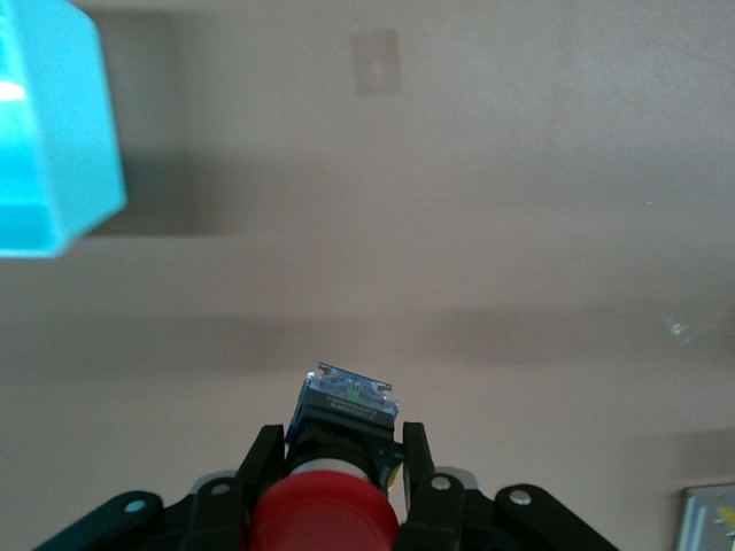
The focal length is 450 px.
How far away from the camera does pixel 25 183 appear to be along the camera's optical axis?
23.2 centimetres

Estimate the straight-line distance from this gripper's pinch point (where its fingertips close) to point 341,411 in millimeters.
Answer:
23

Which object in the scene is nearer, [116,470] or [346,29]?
[346,29]

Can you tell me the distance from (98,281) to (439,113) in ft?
0.694

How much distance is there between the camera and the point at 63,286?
0.824ft

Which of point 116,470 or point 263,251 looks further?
point 116,470

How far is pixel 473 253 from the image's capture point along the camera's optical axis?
25.8cm

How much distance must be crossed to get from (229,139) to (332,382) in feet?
0.463

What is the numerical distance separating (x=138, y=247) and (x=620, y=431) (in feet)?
1.086

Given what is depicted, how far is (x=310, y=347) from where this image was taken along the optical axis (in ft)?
0.891

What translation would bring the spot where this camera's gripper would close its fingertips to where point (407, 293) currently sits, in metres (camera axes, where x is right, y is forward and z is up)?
(0.032, 0.100, 0.055)

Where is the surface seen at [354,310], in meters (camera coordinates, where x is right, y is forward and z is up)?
(-0.010, 0.266, -0.018)

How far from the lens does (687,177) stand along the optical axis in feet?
0.822

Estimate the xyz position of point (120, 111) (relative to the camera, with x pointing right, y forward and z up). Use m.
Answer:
(-0.128, 0.224, 0.086)

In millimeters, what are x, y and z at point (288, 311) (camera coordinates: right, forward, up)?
(-49, 264, -18)

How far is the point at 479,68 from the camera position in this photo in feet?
0.744

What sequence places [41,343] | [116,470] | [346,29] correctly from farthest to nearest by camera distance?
1. [116,470]
2. [41,343]
3. [346,29]

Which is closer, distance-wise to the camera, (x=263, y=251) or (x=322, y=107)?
(x=322, y=107)

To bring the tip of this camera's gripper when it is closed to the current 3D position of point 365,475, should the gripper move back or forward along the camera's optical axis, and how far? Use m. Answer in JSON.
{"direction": "back", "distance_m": 0.041}

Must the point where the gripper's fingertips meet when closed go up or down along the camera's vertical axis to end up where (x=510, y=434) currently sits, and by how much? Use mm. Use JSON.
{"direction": "down", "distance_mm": 42}

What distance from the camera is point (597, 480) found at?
1.043 feet

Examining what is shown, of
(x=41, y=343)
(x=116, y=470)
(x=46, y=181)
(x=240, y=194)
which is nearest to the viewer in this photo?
(x=46, y=181)

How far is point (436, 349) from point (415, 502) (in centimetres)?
17.3

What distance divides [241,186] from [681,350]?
292 millimetres

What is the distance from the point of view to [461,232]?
254mm

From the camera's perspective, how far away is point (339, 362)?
0.276 metres

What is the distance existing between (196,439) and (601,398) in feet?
0.880
